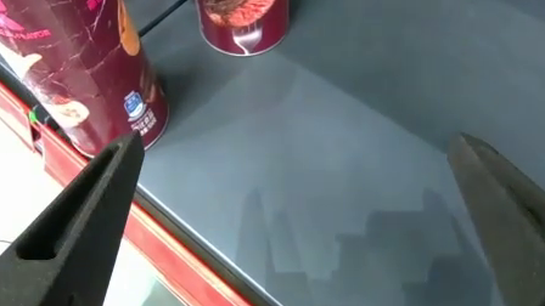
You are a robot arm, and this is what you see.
Would the spot at (31, 101) be farther from the viewpoint than the spot at (72, 39)? Reply YES or NO.
=> YES
